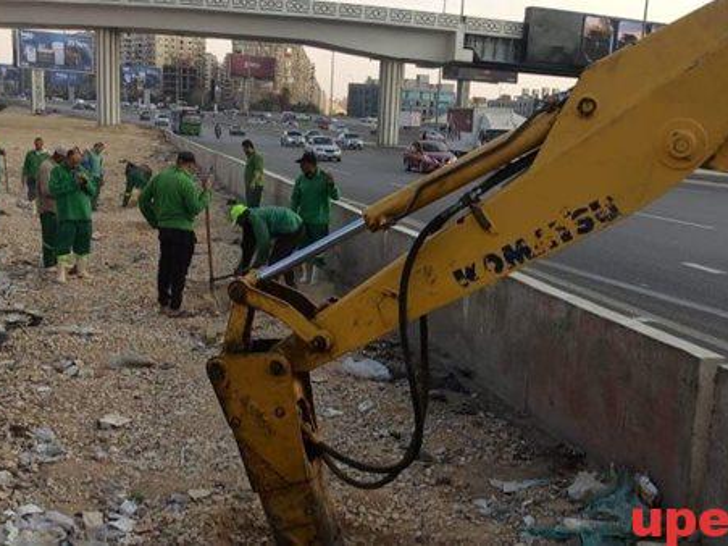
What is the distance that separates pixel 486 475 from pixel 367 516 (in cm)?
99

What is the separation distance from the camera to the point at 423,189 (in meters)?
3.93

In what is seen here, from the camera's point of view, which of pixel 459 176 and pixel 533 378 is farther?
pixel 533 378

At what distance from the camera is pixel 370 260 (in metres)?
10.6

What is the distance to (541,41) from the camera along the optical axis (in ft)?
197

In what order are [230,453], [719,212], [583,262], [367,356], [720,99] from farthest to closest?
1. [719,212]
2. [583,262]
3. [367,356]
4. [230,453]
5. [720,99]

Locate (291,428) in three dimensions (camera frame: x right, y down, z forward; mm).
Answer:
(-320, 688, 4045)

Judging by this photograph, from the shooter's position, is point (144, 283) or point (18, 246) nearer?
point (144, 283)

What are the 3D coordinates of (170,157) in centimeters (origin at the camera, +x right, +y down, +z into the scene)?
(-856, -511, 4067)

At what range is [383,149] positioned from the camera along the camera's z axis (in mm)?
66548

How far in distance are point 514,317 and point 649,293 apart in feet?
15.5

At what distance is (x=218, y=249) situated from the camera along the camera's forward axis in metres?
14.5

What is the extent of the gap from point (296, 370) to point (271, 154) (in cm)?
4573

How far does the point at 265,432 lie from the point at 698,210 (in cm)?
2048

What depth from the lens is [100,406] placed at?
22.7 feet

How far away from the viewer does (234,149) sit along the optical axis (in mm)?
51861

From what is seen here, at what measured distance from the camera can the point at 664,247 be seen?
1491 centimetres

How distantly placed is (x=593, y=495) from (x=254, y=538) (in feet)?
6.39

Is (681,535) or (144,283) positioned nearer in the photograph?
(681,535)

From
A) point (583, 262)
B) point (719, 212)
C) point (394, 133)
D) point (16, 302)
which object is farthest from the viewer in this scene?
point (394, 133)

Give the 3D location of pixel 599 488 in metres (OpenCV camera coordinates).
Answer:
(1.37, 1.25, 5.27)

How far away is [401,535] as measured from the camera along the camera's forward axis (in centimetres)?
502

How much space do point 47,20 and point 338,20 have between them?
60.0 feet
